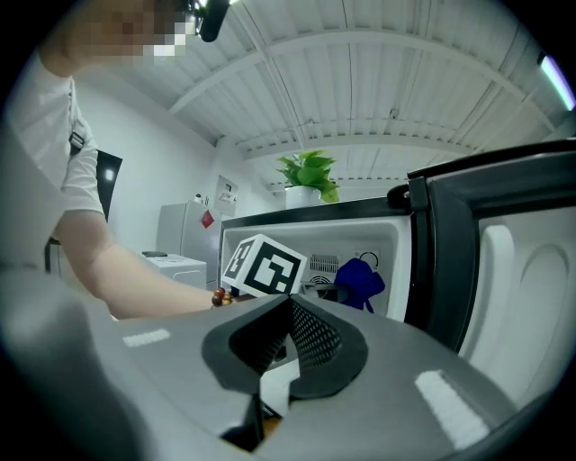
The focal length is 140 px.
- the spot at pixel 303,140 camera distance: 2.038 m
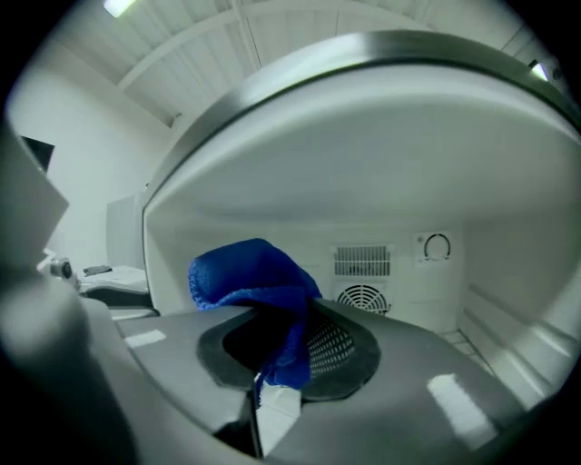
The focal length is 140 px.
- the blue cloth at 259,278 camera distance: 0.089 m
